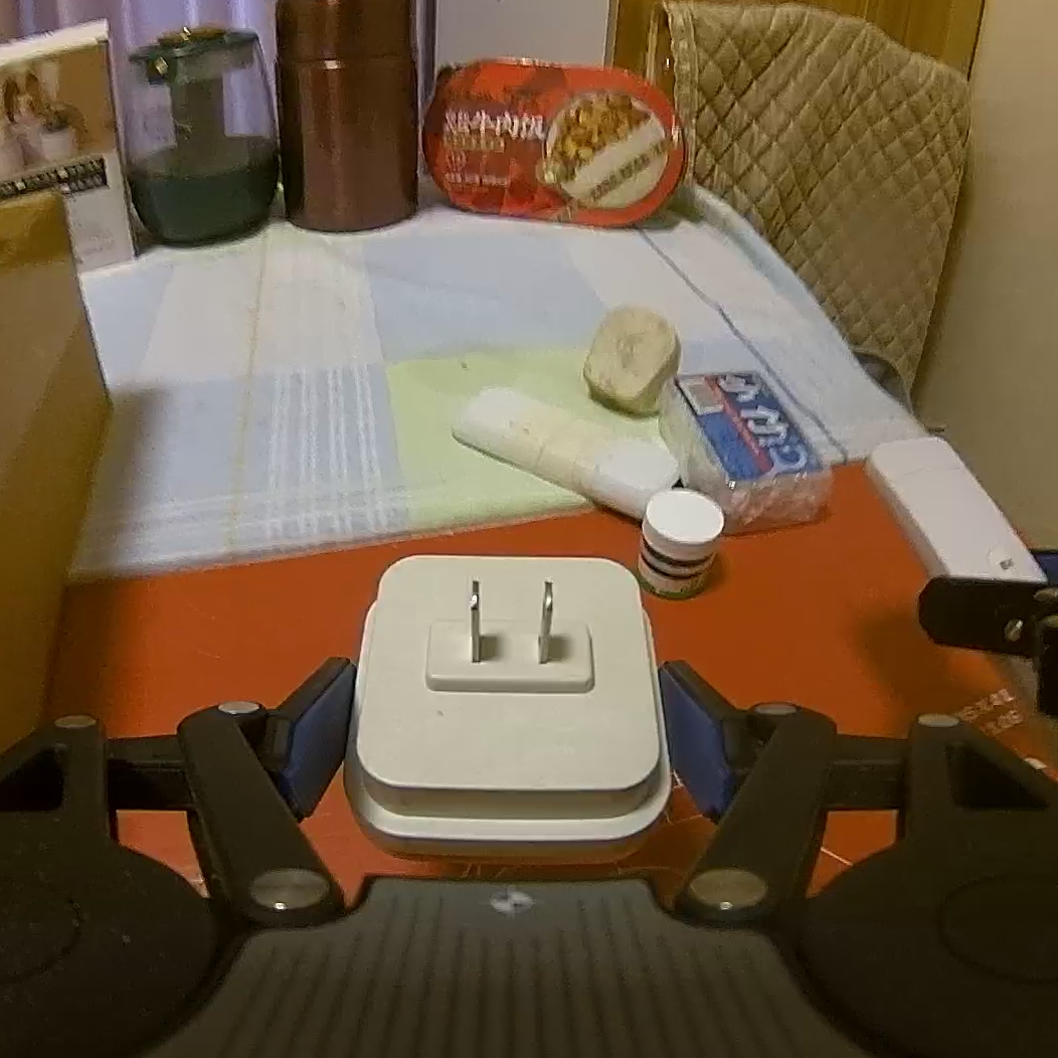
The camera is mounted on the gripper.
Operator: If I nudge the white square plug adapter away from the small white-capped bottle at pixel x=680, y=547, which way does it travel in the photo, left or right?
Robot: left
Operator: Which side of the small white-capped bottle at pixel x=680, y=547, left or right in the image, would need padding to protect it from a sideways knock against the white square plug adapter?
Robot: left
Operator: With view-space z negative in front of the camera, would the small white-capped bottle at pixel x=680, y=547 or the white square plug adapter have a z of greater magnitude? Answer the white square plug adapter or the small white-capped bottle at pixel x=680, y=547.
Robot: the small white-capped bottle
